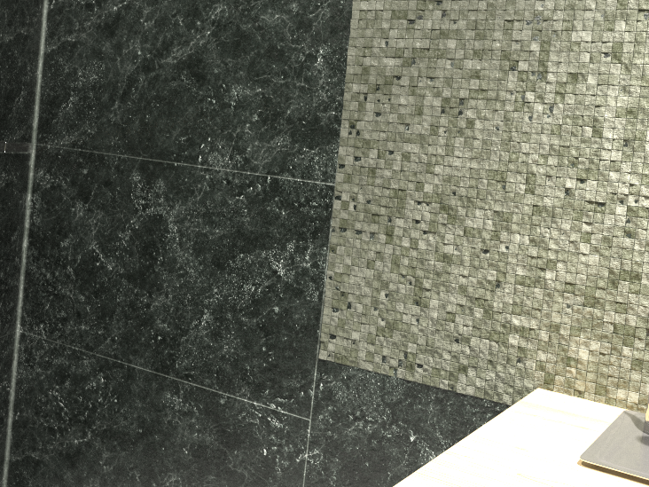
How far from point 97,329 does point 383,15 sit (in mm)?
1177

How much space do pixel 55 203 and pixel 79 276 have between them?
22 centimetres

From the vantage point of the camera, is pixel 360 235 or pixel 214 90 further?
pixel 214 90

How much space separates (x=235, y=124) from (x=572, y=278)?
35.7 inches

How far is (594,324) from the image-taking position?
57.3 inches

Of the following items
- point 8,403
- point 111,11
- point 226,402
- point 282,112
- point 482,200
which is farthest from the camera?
point 8,403

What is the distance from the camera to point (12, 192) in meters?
2.26

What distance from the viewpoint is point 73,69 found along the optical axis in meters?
2.23

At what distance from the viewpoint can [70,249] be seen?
2266mm

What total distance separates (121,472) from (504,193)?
1314mm

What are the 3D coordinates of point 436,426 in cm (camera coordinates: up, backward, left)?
(-39, -166, -24)

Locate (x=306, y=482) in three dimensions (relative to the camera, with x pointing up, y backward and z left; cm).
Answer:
(-55, -185, 4)

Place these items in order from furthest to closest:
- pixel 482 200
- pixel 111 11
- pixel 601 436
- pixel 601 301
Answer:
pixel 111 11 > pixel 482 200 > pixel 601 301 > pixel 601 436

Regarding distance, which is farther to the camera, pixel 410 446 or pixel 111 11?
pixel 111 11

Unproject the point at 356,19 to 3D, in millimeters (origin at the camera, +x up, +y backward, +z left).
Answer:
(501, -1716, -73)

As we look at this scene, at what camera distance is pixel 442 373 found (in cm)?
164

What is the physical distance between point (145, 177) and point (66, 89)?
399mm

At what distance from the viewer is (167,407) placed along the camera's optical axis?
2.08 m

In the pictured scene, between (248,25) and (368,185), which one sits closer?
(368,185)

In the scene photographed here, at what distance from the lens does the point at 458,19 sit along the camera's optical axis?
62.4 inches

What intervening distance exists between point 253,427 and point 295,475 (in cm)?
16

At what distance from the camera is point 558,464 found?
114cm

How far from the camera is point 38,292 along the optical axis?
2.34 meters
